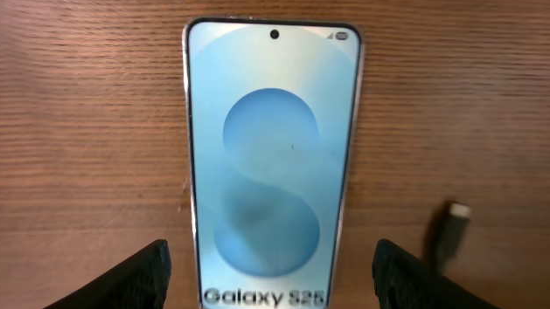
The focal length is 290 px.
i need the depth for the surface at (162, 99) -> 0.124 meters
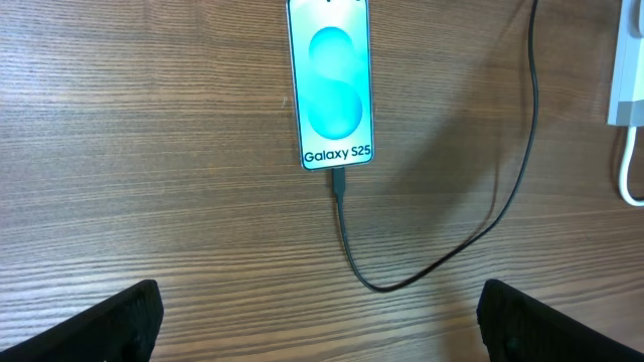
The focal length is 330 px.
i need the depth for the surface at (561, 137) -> 0.389 meters
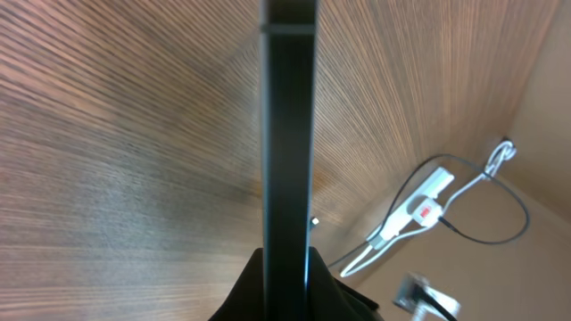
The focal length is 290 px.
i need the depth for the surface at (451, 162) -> 0.563 meters
